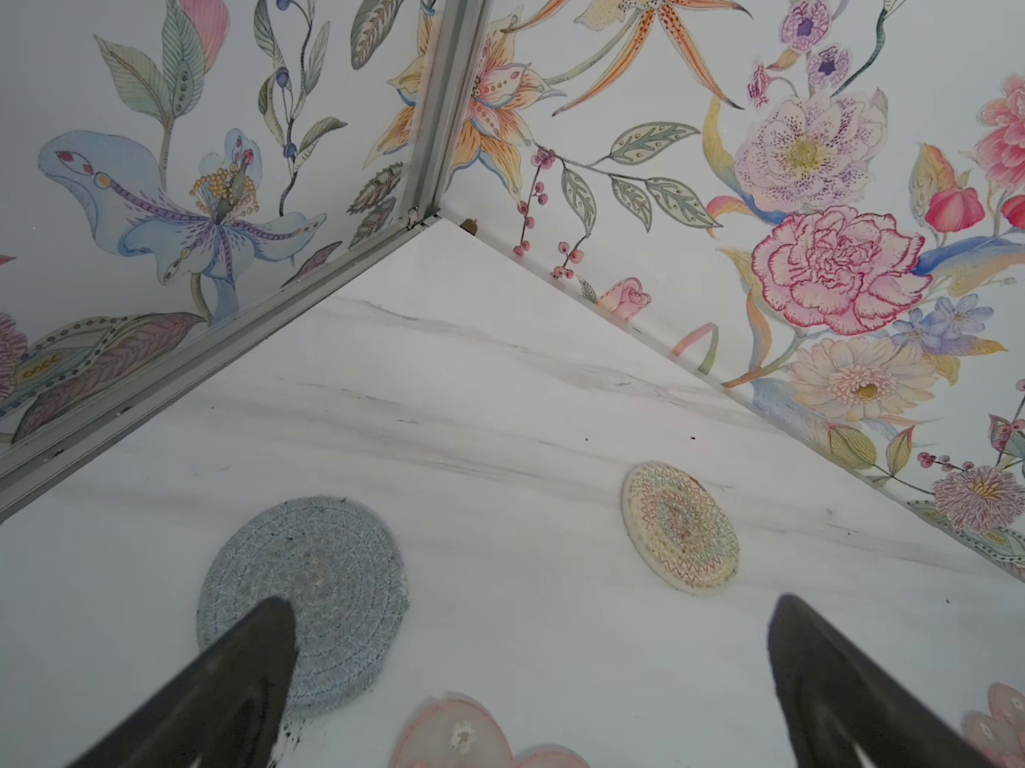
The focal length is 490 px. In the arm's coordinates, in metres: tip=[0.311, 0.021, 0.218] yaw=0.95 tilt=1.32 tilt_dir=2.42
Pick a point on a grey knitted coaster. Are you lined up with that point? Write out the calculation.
Grey knitted coaster: pixel (309, 588)
Where the gripper would land if lowered vertically: below the image
Gap right in the image: about -0.050 m
Gap up in the image: about 0.086 m
Image right, in the arm's axes = (cos(yaw), sin(yaw)) = (cos(0.95), sin(0.95)) = (0.582, 0.813)
Image up, in the arm's axes = (-sin(yaw), cos(yaw)) = (-0.813, 0.582)
Move = gap right * image right + gap up * image up = -0.050 * (0.582, 0.813) + 0.086 * (-0.813, 0.582) = (-0.099, 0.009) m
New position = tip + move = (0.311, 0.021) + (-0.099, 0.009) = (0.212, 0.030) m
Distance to move = sqrt((-0.099)^2 + 0.009^2) = 0.099 m
Lined up (within 0.02 m)? 0.099 >= 0.02, so no
